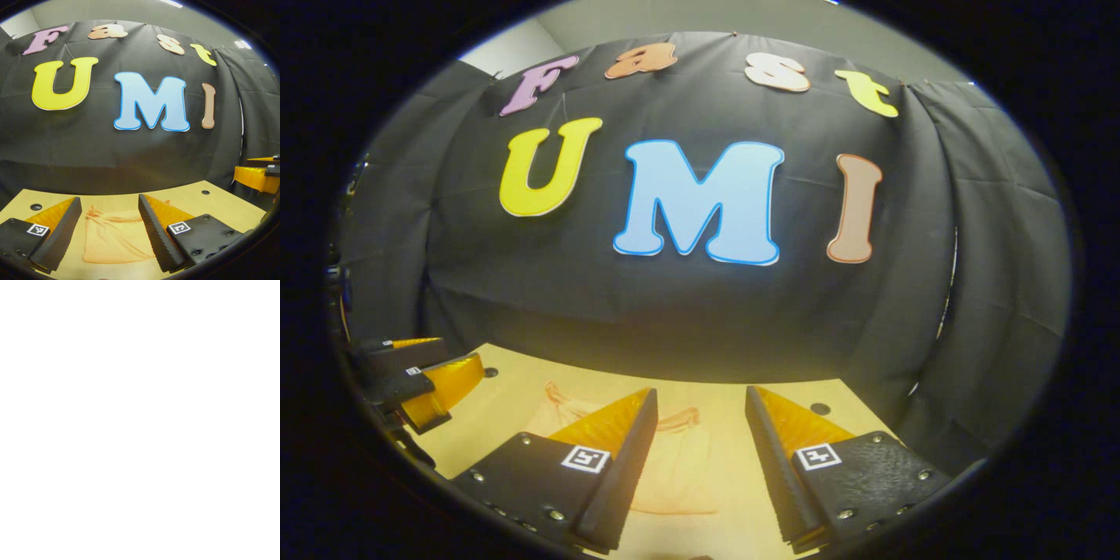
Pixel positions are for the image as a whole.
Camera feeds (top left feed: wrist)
**Which is nearest the camera out of the point at (3, 154) and the point at (202, 108)?**
the point at (3, 154)

**Who is nearer to the camera, the point at (120, 113) or the point at (194, 117)?**
the point at (120, 113)

**Q: distance between the point at (165, 174) and the point at (120, 113) (centimeters)?**
around 44.1cm

